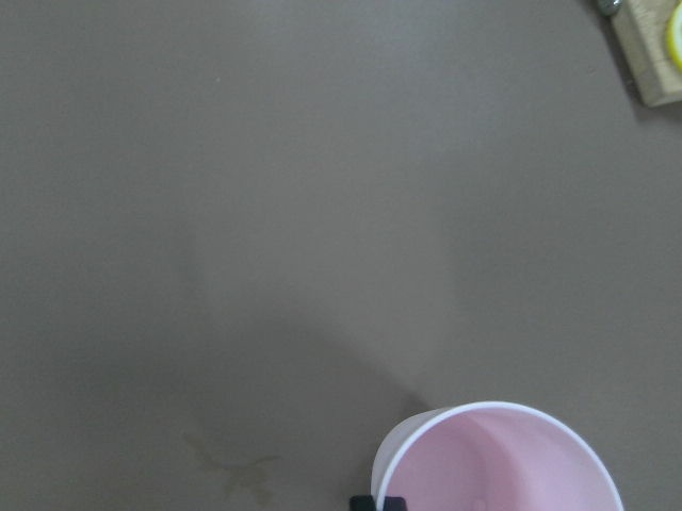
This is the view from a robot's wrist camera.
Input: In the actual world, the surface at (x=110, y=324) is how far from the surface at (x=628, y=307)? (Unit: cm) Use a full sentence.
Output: The distance from the surface at (x=110, y=324) to the surface at (x=628, y=307) is 26.7 cm.
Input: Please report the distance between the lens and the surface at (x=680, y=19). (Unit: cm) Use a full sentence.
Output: Measured from the camera, the surface at (x=680, y=19) is 27.3 cm away.
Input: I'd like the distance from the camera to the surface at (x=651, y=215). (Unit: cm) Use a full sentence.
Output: The surface at (x=651, y=215) lies at roughly 27.8 cm from the camera.
